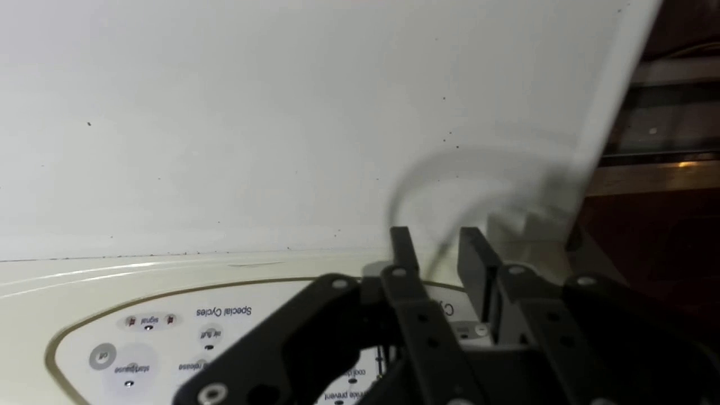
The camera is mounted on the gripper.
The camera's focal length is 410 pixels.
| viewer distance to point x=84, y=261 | 33.7 centimetres. |
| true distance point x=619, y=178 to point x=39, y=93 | 146.0 centimetres. |
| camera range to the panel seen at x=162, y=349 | 30.2 centimetres. |
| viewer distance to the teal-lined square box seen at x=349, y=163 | No teal-lined square box visible. |
